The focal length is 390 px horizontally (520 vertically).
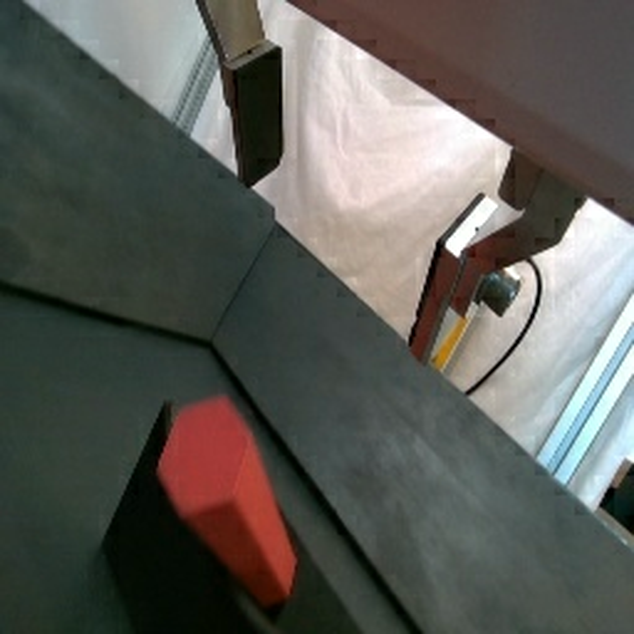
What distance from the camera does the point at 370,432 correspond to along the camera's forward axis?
43.7cm

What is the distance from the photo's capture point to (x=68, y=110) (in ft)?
1.244

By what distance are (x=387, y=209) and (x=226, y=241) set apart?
0.882 ft

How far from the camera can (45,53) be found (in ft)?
1.210

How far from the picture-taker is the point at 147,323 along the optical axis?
1.416 ft

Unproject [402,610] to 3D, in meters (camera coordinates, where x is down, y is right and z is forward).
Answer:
(0.194, 0.083, 0.343)

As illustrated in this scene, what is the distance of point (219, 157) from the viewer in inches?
35.45

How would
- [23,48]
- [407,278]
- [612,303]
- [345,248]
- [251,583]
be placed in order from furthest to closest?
[345,248] → [407,278] → [612,303] → [23,48] → [251,583]

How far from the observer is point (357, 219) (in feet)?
2.187

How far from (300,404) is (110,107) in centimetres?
32.6

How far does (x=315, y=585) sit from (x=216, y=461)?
15.4cm

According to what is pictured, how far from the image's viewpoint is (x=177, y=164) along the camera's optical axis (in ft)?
1.607

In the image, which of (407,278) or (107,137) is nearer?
(107,137)

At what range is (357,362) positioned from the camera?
19.38 inches

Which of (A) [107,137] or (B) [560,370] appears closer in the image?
(A) [107,137]

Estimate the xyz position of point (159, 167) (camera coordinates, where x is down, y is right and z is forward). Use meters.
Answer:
(-0.138, -0.181, 0.466)

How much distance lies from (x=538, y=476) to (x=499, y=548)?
0.085 meters

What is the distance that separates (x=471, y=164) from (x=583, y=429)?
0.316 m

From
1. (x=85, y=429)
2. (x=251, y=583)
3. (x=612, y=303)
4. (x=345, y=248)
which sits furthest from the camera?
(x=345, y=248)

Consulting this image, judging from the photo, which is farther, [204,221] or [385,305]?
[385,305]

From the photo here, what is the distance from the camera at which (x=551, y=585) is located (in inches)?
13.83

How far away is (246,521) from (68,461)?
0.532ft

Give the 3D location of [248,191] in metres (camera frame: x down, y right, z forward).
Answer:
(-0.151, -0.095, 0.610)
